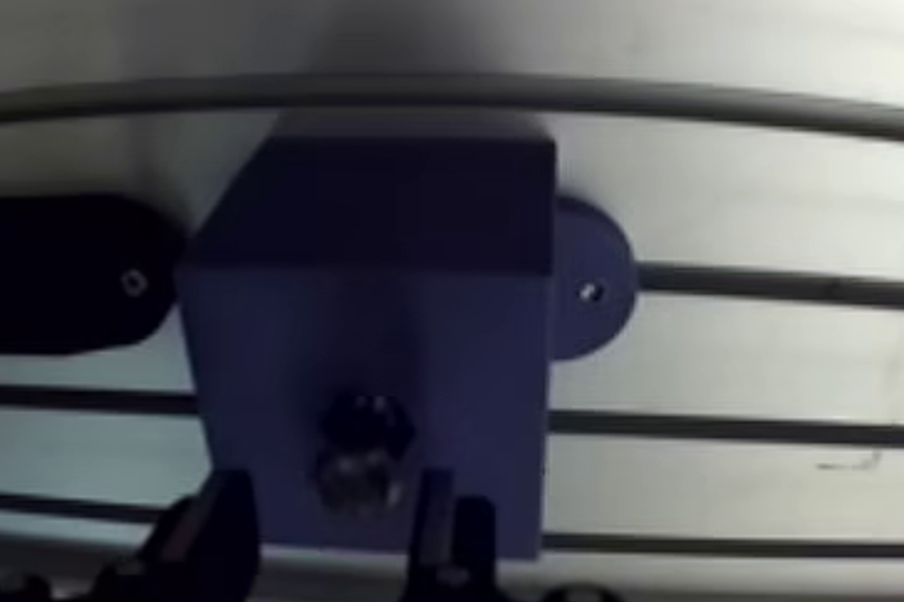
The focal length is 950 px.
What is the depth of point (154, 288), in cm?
24.8
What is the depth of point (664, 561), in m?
0.32
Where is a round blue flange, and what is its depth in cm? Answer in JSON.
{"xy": [593, 301], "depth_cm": 24.4}
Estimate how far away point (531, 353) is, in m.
0.18
